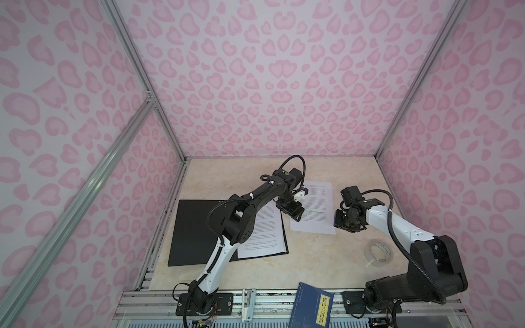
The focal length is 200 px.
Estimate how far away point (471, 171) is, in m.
0.714
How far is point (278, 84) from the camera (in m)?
0.934
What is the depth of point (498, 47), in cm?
62.3
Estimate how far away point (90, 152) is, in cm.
64.5
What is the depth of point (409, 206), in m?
1.025
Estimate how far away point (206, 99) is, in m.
0.976
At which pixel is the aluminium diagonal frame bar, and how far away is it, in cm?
(62, 227), 51.9 cm
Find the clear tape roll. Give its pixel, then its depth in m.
(374, 256), 0.822 m
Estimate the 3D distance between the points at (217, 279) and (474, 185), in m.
0.927
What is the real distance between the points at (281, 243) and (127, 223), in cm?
62.7
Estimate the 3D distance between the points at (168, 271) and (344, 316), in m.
0.691
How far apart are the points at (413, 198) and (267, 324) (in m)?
0.868
